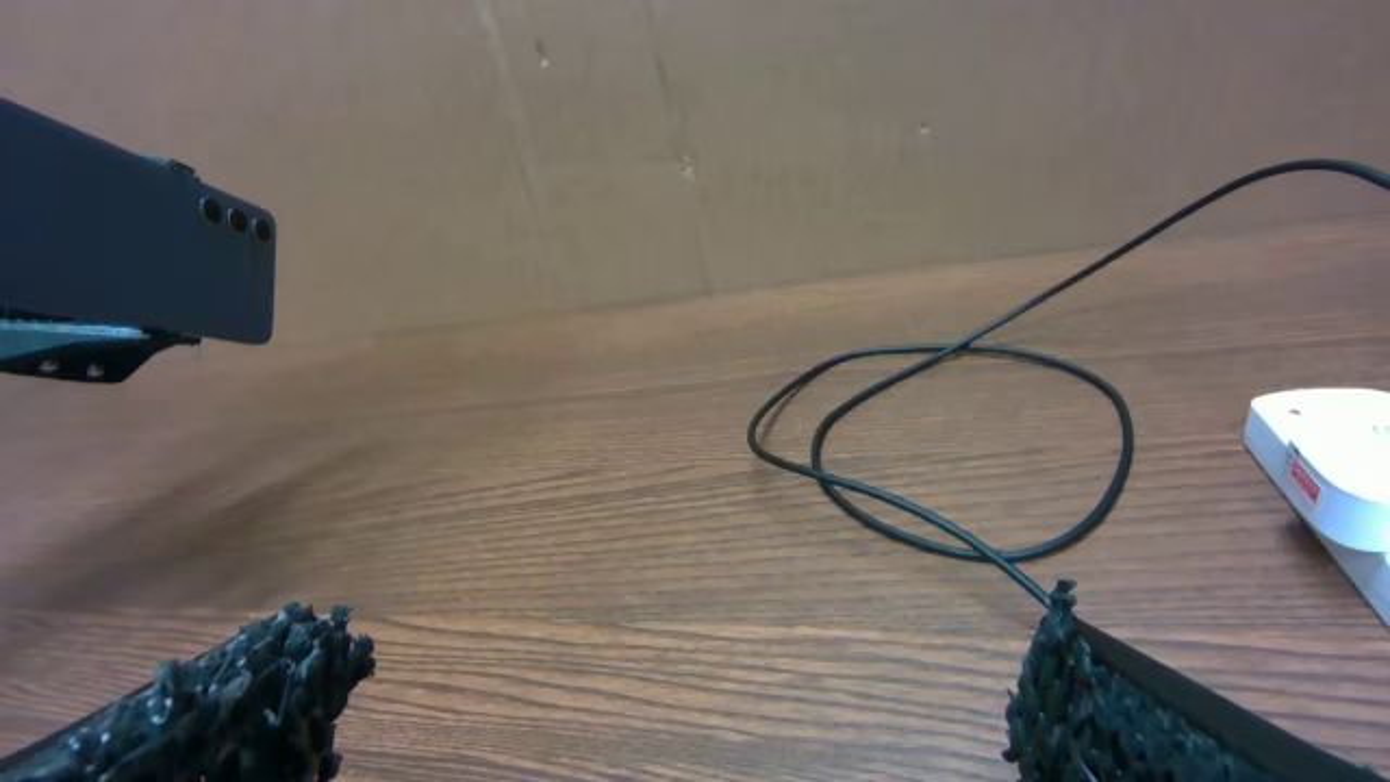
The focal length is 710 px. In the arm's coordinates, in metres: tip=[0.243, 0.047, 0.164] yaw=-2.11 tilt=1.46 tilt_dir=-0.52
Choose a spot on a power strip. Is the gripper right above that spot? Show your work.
Power strip: pixel (1315, 426)
Going straight down, the gripper lands: below the image
Offset right in the image ≈ 0.248 m
Offset up in the image ≈ 0.193 m
Image right, in the arm's axes = (cos(yaw), sin(yaw)) = (cos(-2.11), sin(-2.11)) = (-0.513, -0.858)
Image up, in the arm's axes = (-sin(yaw), cos(yaw)) = (0.858, -0.513)
Move = offset right × image right + offset up × image up = 0.248 × (-0.513, -0.858) + 0.193 × (0.858, -0.513) = (0.038, -0.312) m
Goal = tip + move = (0.243, 0.047) + (0.038, -0.312) = (0.281, -0.265) m
Distance to move = √(0.038² + (-0.312)²) = 0.314 m
Lined up (within 0.02 m)? 0.314 ≥ 0.02, so no
